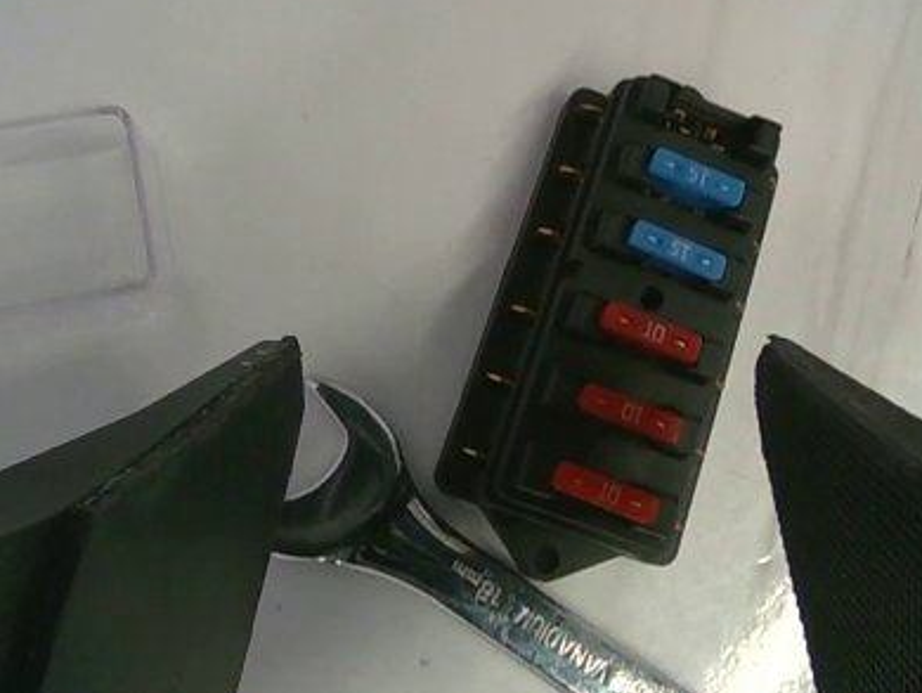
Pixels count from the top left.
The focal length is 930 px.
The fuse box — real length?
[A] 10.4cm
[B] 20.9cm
A
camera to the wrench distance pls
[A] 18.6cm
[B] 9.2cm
A
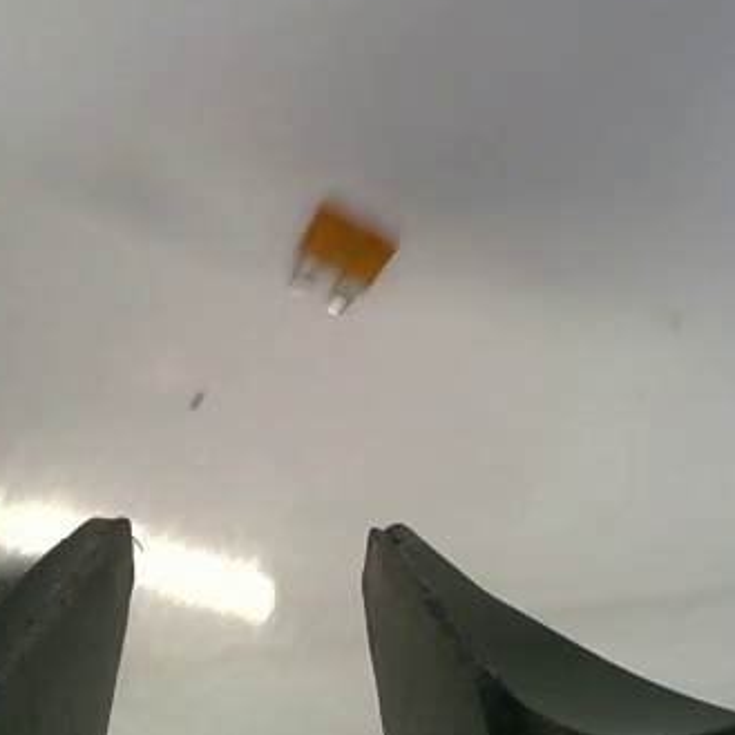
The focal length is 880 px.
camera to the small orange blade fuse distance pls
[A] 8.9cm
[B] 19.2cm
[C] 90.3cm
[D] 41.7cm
B
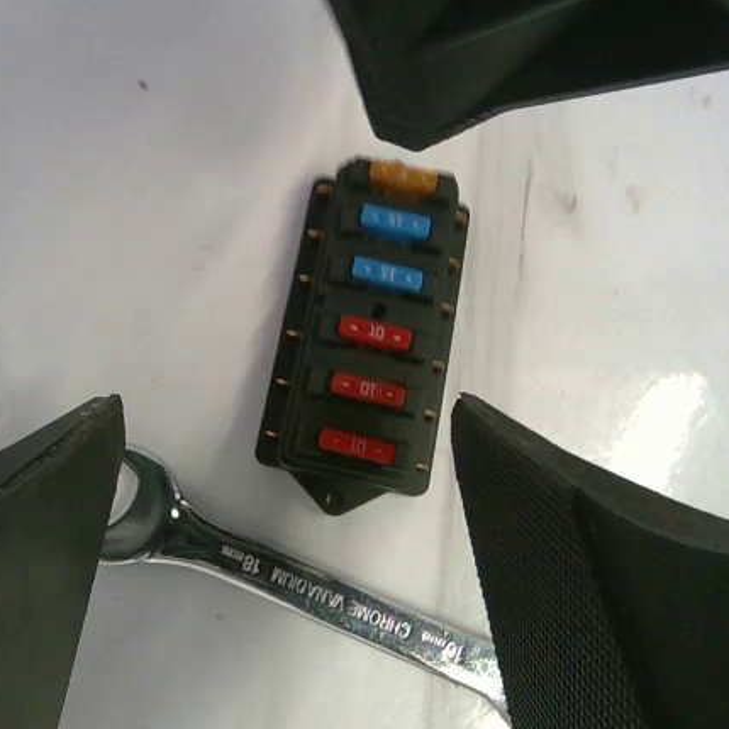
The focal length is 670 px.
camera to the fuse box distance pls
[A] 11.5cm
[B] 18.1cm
B
